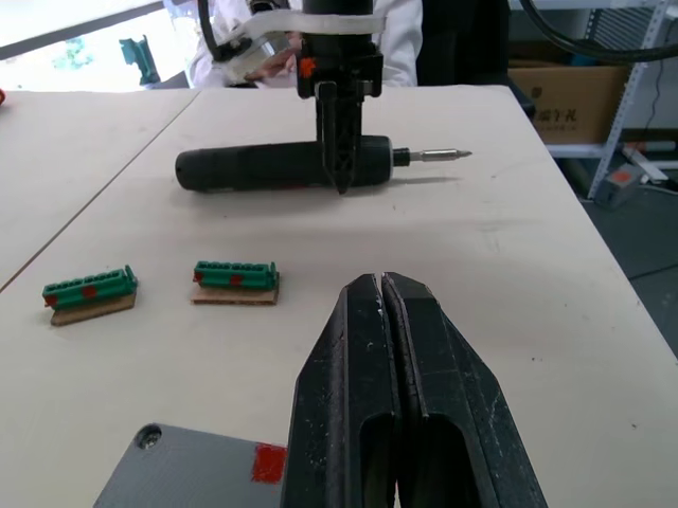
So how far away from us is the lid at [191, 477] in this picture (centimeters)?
11.7
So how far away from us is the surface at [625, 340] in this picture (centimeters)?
21.4
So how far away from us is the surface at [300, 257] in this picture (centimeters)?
27.0
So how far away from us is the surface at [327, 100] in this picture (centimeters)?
26.9
